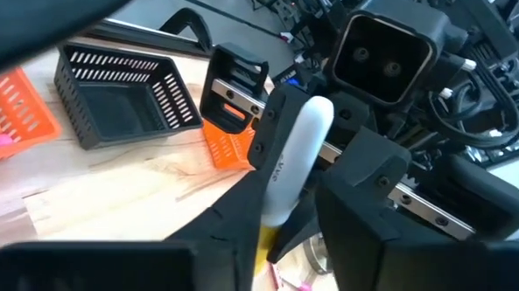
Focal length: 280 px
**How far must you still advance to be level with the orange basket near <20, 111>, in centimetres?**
12.8 centimetres.

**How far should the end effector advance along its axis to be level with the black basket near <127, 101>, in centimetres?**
27.0 centimetres.

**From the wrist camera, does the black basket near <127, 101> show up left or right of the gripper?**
Left.

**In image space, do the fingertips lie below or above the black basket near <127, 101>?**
Below.

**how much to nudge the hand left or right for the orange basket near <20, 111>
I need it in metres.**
0.213 metres left.

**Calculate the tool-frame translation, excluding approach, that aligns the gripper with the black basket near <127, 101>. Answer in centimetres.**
19.2 centimetres left, 2.9 centimetres down.

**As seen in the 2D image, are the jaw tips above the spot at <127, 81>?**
No.

